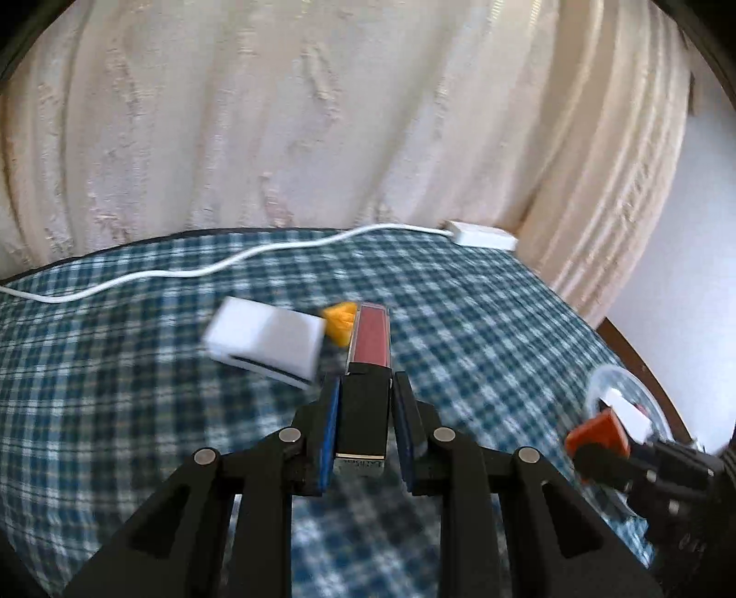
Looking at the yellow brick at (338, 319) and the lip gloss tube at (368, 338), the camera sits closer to the lip gloss tube.
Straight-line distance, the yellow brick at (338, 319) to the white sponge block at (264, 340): 72 millimeters.
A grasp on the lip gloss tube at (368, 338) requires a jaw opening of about 19 millimeters.
